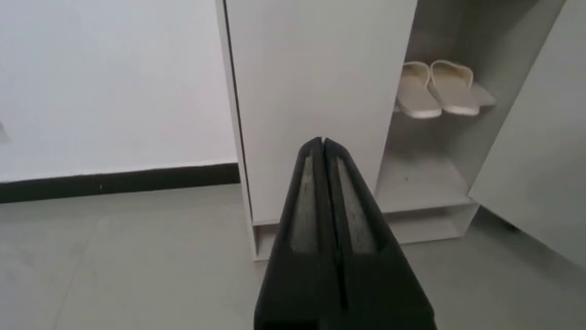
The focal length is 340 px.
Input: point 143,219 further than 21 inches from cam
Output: yep
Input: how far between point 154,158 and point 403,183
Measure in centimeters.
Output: 66 centimeters
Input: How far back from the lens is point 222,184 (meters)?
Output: 1.00 meters
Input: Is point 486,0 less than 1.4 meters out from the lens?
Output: yep
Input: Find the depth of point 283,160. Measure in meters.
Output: 0.59 meters
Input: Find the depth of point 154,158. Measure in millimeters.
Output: 921 millimeters
